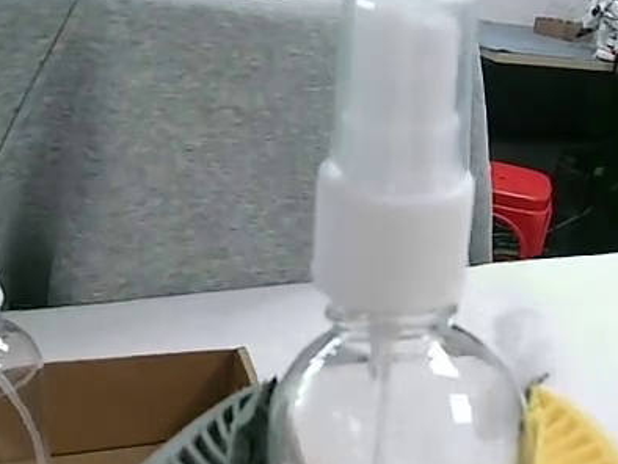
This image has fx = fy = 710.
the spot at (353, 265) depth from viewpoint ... 92 mm
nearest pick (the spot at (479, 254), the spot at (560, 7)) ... The spot at (479, 254)
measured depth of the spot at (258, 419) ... 110 mm
